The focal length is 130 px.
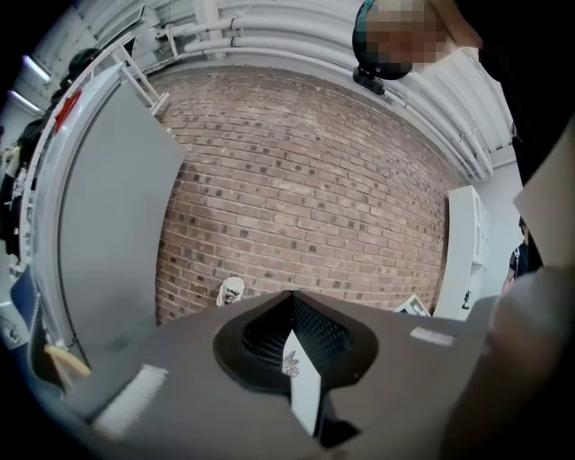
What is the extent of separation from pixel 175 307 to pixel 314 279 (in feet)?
2.62

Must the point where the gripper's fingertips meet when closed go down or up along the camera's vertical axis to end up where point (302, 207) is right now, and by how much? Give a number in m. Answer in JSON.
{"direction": "up", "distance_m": 0.157}

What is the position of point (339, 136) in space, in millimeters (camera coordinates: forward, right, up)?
(735, 310, 576)

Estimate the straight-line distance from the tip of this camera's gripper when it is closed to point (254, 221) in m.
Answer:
0.57

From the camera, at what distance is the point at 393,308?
2.400ft

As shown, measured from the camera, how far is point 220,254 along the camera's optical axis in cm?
62.1

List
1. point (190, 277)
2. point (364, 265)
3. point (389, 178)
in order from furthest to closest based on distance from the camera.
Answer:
1. point (389, 178)
2. point (364, 265)
3. point (190, 277)

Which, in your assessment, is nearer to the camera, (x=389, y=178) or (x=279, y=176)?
(x=279, y=176)

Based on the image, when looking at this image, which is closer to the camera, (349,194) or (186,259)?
(186,259)

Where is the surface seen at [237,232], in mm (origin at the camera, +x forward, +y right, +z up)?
(637, -253, -23)

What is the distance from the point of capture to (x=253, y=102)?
0.68 m

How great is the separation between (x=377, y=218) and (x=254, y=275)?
2.511 feet

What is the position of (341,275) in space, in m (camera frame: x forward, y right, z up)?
(0.693, 0.283, -0.261)

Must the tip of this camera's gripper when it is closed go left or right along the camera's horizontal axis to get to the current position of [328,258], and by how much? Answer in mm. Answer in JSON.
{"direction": "right", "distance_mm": 193}

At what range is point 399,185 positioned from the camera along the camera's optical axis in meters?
0.78

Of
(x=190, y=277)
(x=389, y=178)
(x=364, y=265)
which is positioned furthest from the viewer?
(x=389, y=178)

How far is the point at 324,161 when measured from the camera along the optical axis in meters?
0.71

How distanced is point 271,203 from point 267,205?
2.4cm

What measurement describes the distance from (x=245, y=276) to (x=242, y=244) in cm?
15.7

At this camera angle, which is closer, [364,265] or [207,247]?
[207,247]

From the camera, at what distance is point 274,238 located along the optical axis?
0.66 m

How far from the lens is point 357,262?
707 mm

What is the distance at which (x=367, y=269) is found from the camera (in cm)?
71.4

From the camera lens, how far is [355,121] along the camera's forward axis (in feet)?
2.50

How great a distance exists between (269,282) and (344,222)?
504mm

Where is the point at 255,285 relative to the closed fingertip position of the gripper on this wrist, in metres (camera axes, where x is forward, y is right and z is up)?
(0.525, -0.177, -0.233)

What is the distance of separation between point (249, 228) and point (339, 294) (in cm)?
59.5
